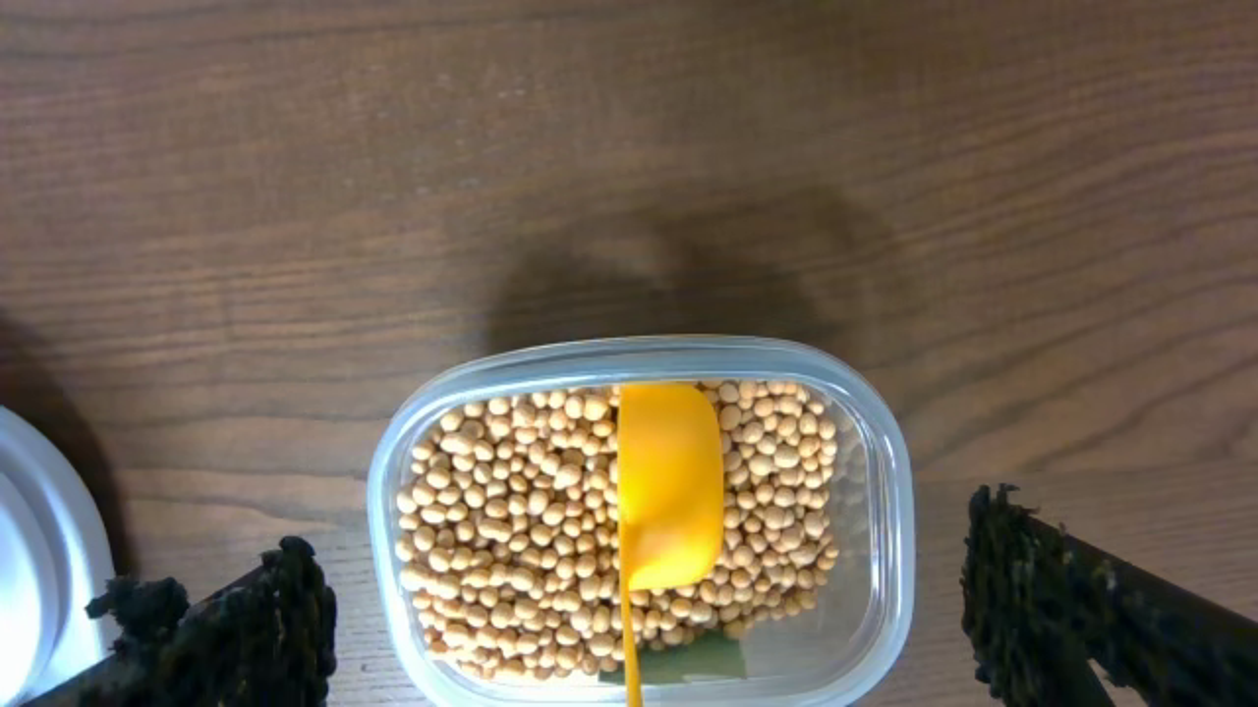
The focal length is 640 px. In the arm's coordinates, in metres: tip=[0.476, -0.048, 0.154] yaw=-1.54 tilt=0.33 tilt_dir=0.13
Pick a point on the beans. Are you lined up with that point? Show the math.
Beans: at (514, 531)
Spot straight below the gripper: (636, 431)
Error right in the image ≈ -0.038 m
Error up in the image ≈ -0.033 m
Image right, in the arm's axes = (cos(yaw), sin(yaw)) = (cos(-1.54), sin(-1.54)) = (0.031, -1.000)
Image up, in the arm's axes = (-sin(yaw), cos(yaw)) = (1.000, 0.031)
Move = error right * image right + error up * image up = -0.038 * (0.031, -1.000) + (-0.033) * (1.000, 0.031) = (-0.034, 0.037) m
New position = tip + move = (0.476, -0.048) + (-0.034, 0.037) = (0.442, -0.011) m
Distance to move = sqrt((-0.034)^2 + 0.037^2) = 0.050 m
Lined up (within 0.02 m)? 0.050 >= 0.02, so no
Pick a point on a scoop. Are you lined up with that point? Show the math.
Scoop: at (669, 482)
Spot straight below the gripper: (636, 431)
Error right in the image ≈ 0.010 m
Error up in the image ≈ -0.015 m
Image right, in the arm's axes = (cos(yaw), sin(yaw)) = (cos(-1.54), sin(-1.54)) = (0.031, -1.000)
Image up, in the arm's axes = (-sin(yaw), cos(yaw)) = (1.000, 0.031)
Move = error right * image right + error up * image up = 0.010 * (0.031, -1.000) + (-0.015) * (1.000, 0.031) = (-0.015, -0.010) m
New position = tip + move = (0.476, -0.048) + (-0.015, -0.010) = (0.461, -0.058) m
Distance to move = sqrt((-0.015)^2 + (-0.010)^2) = 0.018 m
Lined up (within 0.02 m)? 0.018 < 0.02, so yes
